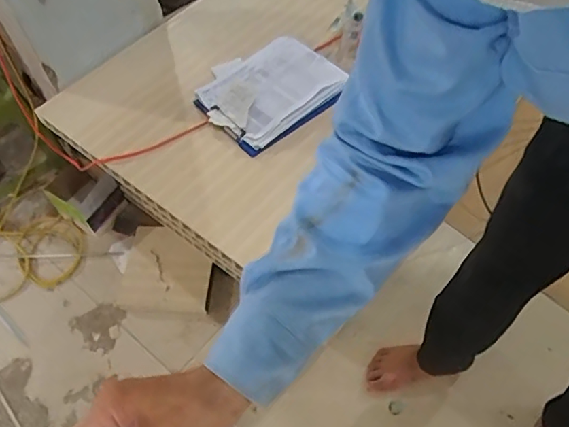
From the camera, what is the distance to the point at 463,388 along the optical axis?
3.805 feet

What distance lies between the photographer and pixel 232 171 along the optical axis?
1067 mm

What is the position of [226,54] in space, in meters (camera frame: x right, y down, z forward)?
(-0.149, -0.407, 1.295)

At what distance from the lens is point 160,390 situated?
0.35 meters

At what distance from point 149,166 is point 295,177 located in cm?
31.4

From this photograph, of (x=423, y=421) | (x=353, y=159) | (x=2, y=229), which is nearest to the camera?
(x=353, y=159)

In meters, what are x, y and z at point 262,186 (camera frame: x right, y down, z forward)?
(-0.046, -0.055, 1.043)

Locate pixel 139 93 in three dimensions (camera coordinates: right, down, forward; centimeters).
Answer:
(-35.8, -29.5, 124.8)

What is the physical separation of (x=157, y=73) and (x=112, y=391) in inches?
42.30

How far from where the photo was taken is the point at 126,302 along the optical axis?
1311 mm

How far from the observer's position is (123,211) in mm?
1484

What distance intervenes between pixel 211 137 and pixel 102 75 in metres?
0.37

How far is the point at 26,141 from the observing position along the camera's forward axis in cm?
174.8

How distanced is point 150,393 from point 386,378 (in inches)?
35.55

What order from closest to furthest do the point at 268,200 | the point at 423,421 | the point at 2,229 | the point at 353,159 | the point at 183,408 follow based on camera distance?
the point at 183,408
the point at 353,159
the point at 268,200
the point at 423,421
the point at 2,229

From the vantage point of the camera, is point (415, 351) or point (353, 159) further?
point (415, 351)

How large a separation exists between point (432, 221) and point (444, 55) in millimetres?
156

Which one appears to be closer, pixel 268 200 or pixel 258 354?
pixel 258 354

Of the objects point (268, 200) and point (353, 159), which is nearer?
point (353, 159)

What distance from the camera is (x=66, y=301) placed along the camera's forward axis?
1346 mm

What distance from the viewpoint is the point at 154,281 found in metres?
1.31

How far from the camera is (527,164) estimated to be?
63.2cm

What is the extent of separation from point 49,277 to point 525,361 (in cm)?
123.3
